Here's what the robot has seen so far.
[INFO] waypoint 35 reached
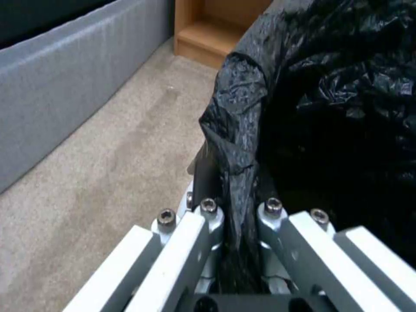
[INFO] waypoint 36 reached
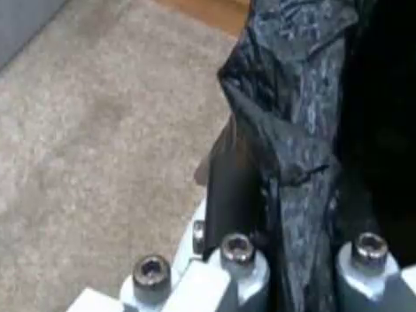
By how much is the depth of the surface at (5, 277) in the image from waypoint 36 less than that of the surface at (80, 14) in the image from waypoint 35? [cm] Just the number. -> 7.3
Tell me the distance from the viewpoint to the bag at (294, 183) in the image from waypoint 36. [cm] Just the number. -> 10.0
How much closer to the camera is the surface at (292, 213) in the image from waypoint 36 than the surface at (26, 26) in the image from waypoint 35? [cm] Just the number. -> 31.8
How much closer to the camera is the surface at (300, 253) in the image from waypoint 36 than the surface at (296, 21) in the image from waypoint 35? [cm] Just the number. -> 5.1
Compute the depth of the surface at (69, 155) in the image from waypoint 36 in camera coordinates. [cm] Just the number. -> 54.1
